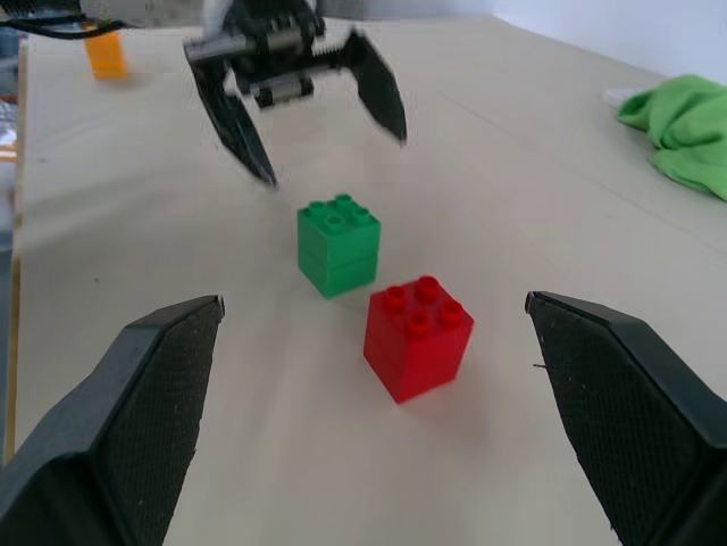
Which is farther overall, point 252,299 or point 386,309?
point 252,299

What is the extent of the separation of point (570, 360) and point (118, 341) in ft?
0.264

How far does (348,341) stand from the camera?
0.715 ft

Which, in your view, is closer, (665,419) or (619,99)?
(665,419)

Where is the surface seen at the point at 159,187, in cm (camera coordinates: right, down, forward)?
(-13.7, -5.9, 31.1)

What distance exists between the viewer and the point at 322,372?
0.664 ft

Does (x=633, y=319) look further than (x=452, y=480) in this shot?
No

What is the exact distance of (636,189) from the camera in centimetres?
36.6

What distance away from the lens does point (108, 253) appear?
10.00 inches

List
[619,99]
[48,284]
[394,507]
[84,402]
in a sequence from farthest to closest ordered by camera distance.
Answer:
[619,99] → [48,284] → [394,507] → [84,402]

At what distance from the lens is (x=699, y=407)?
0.060 m

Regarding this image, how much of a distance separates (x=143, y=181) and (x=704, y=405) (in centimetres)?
33.3

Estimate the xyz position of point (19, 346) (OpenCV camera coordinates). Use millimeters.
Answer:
(-152, 34, 201)

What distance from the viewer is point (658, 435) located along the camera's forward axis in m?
0.062

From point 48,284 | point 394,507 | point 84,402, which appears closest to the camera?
point 84,402

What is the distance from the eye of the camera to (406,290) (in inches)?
7.55

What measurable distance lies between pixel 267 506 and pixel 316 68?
0.226 metres

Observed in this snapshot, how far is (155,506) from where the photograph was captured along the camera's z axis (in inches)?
2.62

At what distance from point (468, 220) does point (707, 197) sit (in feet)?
0.729

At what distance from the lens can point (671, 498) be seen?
6.0cm

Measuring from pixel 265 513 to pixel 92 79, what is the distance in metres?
0.479

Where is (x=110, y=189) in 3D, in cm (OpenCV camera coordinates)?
(-16.8, -5.6, 30.4)

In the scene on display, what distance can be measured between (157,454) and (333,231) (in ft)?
0.527
